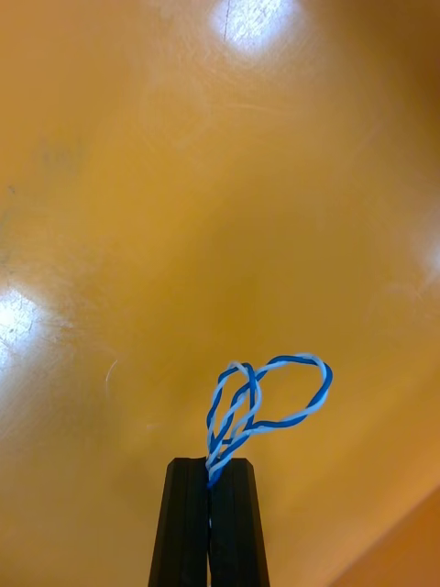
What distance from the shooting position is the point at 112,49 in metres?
0.102

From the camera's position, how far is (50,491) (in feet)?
0.464

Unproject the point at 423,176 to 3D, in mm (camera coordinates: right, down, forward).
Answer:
(70, -39, 120)

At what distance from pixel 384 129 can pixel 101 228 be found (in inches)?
3.77

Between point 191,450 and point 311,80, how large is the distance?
136mm

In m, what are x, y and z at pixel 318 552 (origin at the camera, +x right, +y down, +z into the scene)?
(0.049, 0.119, 0.164)

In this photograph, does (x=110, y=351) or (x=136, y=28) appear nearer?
(x=136, y=28)

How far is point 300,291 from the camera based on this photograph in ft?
0.417

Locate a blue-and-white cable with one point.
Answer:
[266,403]

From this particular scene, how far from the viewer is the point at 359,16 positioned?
0.105 m

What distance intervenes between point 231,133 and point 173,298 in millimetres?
56

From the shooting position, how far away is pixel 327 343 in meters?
0.134

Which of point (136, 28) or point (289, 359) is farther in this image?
point (289, 359)

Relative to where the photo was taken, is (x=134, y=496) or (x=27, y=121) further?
(x=134, y=496)

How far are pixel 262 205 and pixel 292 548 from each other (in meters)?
0.151

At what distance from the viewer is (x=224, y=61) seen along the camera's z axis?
0.344 feet

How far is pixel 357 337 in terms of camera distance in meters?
0.134

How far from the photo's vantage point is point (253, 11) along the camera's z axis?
10.2 cm
